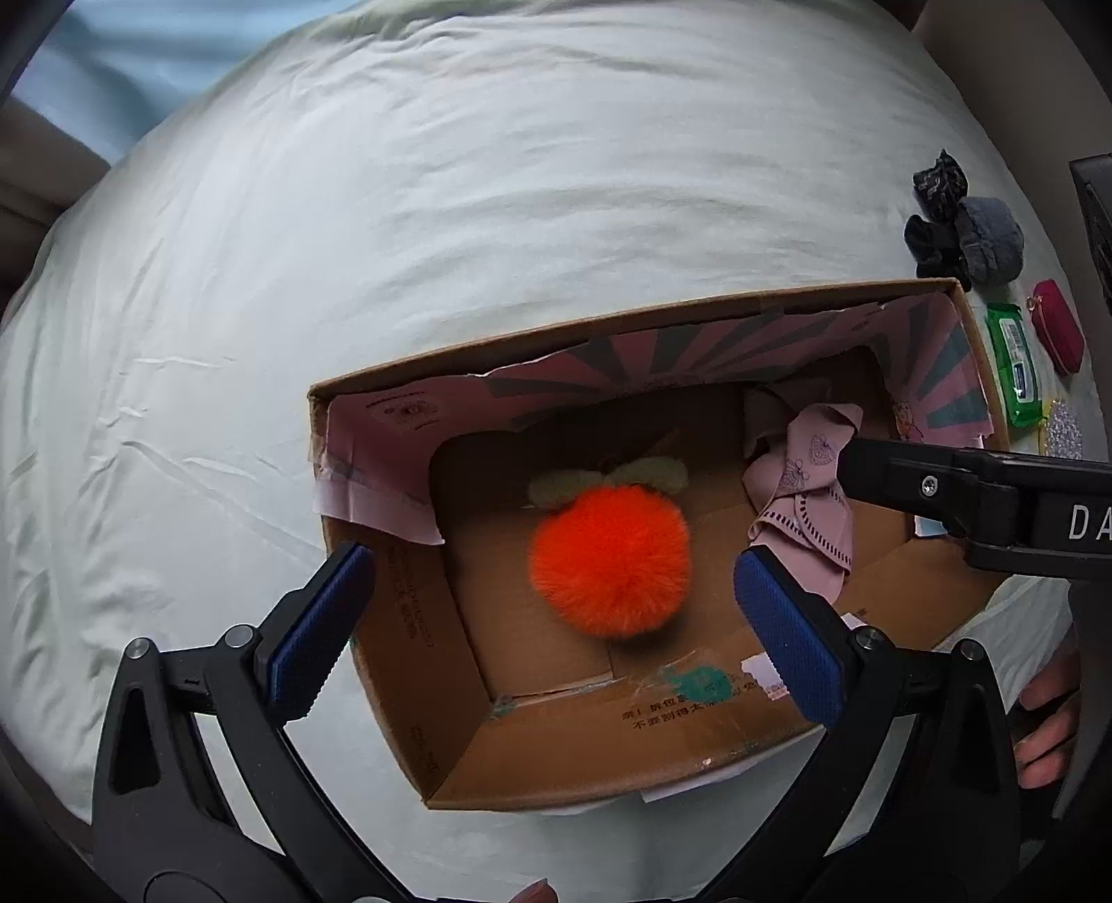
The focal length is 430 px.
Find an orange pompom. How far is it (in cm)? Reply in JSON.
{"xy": [610, 562], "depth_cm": 16.0}
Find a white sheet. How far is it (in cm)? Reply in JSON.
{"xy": [347, 243], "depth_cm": 24.3}
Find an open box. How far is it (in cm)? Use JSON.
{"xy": [695, 758], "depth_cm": 11.5}
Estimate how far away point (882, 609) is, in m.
0.150
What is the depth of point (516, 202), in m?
0.242
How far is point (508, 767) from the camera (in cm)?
13.2
